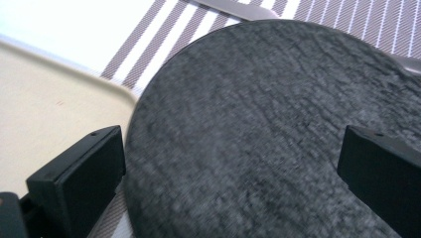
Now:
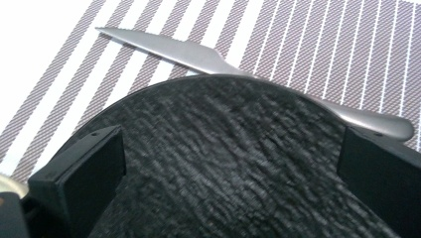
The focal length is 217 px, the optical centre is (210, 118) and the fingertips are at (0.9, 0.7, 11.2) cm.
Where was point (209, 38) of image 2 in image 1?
[266, 1]
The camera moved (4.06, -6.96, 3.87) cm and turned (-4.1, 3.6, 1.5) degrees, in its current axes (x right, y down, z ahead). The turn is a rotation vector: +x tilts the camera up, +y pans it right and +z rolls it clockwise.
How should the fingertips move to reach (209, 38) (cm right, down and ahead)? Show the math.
Same point in image 1: (266, 1)
Lens distortion: small
With the camera's turn undone = (266, 1) rotated by (4.1, -3.6, -1.5) degrees = (250, -19)
Disparity in y = -19 - 38 = -57 px
Pixels from centre = -19 - 118 = -137 px
Depth = (focal length * move down - pixels from centre * move ahead) / disparity = (217 * (-6.96) - (-137) * 3.87) / (-57) = (-1510.32 - (-530.19)) / (-57) = -980.13 / (-57) = 17.2 cm
Right of the camera = (x - centre x) * depth / focal length = (209 - 210) * 17.2 / 217 = -0.1 cm
Down from the camera = (y - centre y) * depth / focal length = (38 - 118) * 17.2 / 217 = -6.3 cm
From the fingertips = (right, down, depth) - fingertips = (-0.1, -6.3, 17.2) - (0.9, 0.7, 11.2) = (-1.0, -7.0, 6.0) cm
Between the fingers? no
